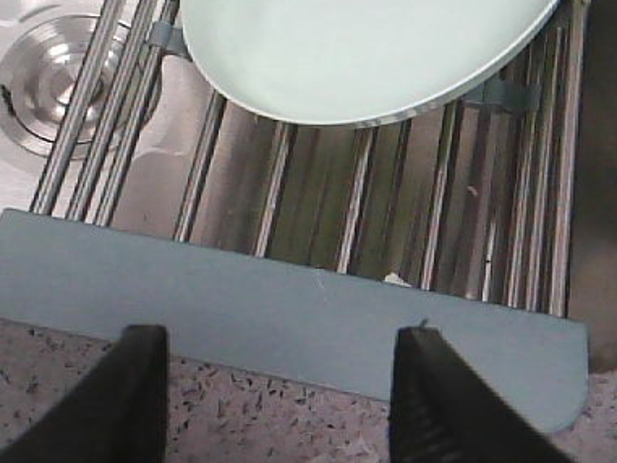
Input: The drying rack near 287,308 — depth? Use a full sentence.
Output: From the viewpoint of this photo, the drying rack near 287,308 is 24 cm away.
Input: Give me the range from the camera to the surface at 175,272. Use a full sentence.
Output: Along the camera's viewing axis, the surface at 175,272 is 25 cm out.
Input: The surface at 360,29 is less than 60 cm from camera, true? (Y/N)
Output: Y
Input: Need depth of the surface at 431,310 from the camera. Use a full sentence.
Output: The range from the camera to the surface at 431,310 is 24 cm.
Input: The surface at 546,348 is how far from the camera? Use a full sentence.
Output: Along the camera's viewing axis, the surface at 546,348 is 24 cm out.
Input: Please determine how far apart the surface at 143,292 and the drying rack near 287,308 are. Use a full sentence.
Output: In the real scene, the surface at 143,292 and the drying rack near 287,308 are separated by 4 cm, point to point.
